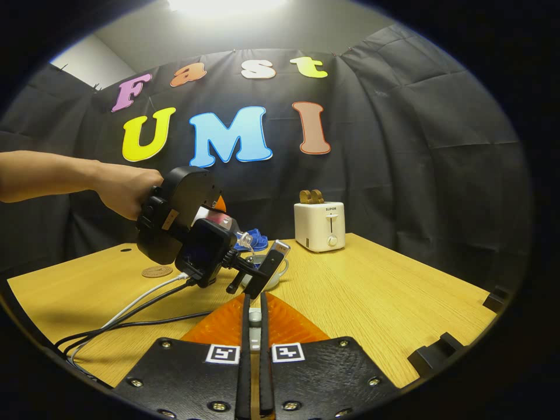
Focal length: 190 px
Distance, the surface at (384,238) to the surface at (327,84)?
about 931 millimetres
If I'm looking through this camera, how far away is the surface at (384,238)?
about 736 millimetres
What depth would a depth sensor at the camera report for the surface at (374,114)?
about 739 millimetres
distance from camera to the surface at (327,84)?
about 783 millimetres
